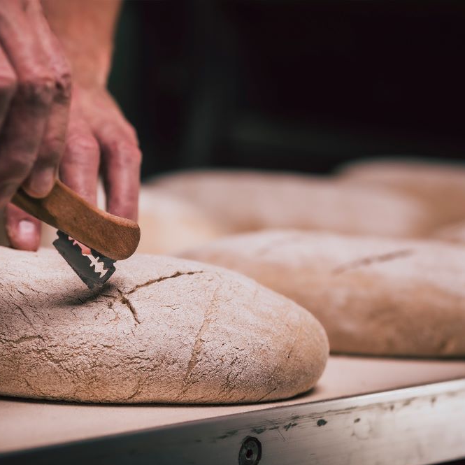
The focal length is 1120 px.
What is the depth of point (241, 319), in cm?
57.8
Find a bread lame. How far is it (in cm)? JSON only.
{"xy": [48, 209], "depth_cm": 52.8}
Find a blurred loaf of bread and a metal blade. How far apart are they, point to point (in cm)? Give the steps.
Blurred loaf of bread: pixel (294, 202), depth ≈ 102.7 cm
Metal blade: pixel (84, 262), depth ≈ 56.5 cm
Offset in the image plane ≈ 16.3 cm
Depth offset = 102.7 - 56.5 = 46.2 cm
Distance = √(offset in the image plane² + depth offset²) = √(16.3² + 46.2²) = 49.0 cm
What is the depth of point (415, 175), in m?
1.236
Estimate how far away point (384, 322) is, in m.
0.700
